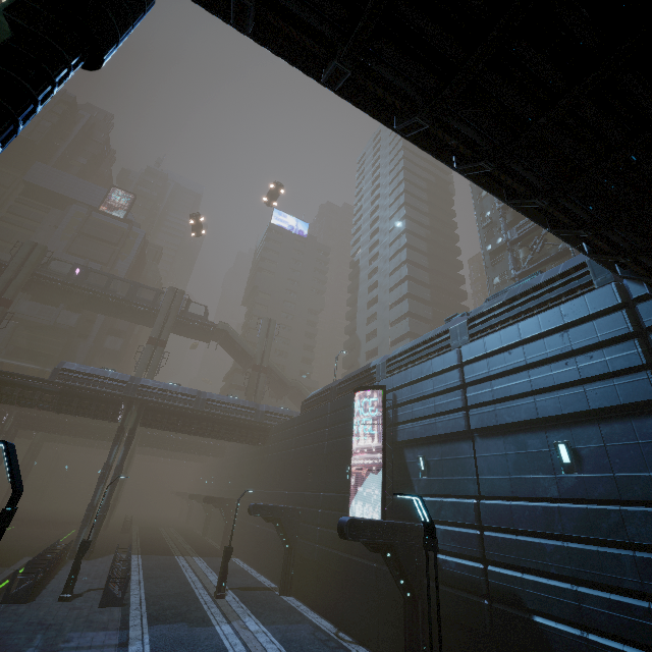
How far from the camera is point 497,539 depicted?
34.5 feet

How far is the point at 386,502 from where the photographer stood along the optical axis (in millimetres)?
15523

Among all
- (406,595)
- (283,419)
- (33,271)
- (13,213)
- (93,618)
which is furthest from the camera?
(13,213)

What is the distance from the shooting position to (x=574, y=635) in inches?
322

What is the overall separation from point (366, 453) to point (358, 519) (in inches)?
252

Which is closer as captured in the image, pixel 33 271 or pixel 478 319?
pixel 478 319

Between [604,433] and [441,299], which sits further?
[441,299]

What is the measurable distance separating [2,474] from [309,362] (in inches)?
2539

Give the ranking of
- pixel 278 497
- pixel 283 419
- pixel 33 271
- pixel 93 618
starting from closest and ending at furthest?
pixel 93 618, pixel 278 497, pixel 283 419, pixel 33 271

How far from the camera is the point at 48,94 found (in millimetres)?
2383

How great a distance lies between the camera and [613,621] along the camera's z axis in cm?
763

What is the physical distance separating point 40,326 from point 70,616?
1844 inches

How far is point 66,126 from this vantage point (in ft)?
251

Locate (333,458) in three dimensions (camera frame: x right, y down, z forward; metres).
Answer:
(0.50, 8.75, 21.45)

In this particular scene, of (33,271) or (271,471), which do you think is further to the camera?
(33,271)

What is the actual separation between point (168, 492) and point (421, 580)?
80.8 m

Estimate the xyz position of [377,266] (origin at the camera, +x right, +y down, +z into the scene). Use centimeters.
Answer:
(867, -1005, 5497)

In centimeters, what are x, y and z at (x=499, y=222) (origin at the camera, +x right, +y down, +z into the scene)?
(1683, -1002, 3158)

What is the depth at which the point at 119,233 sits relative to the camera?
59406mm

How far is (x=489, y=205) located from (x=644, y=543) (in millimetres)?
35099

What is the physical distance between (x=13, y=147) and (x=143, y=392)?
73118 millimetres

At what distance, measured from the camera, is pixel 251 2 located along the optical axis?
3.75 meters

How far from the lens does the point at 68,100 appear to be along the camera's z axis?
247ft
